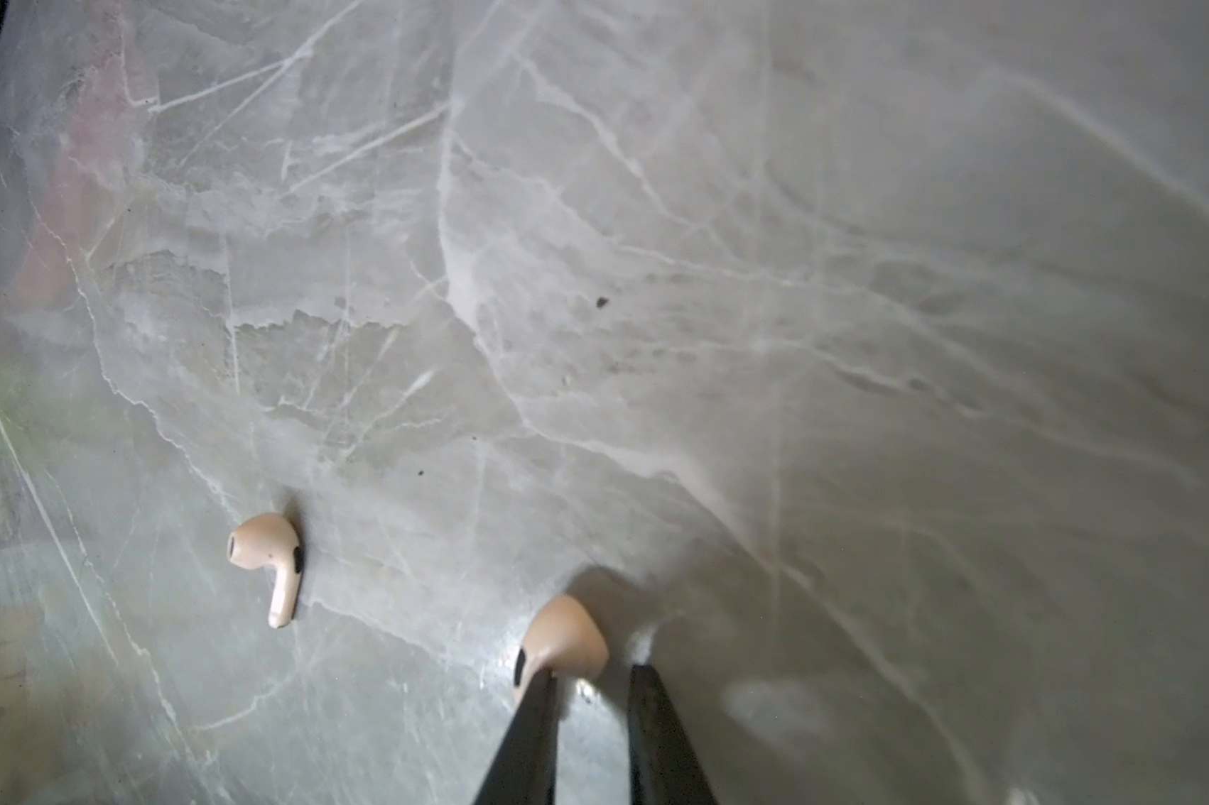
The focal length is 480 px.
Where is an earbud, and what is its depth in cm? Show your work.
Pixel: (265, 542)
Edges: (247, 521), (296, 598)
Size in pixels = sqrt((296 - 247)^2 + (598 - 521)^2) = 91 px
True size: about 2.6 cm
Distance = focal length * true size / size in pixels = 480 * 2.6 / 91 = 13.7 cm
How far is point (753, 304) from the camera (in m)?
0.088
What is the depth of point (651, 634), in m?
0.097
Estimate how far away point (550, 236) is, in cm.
10.7
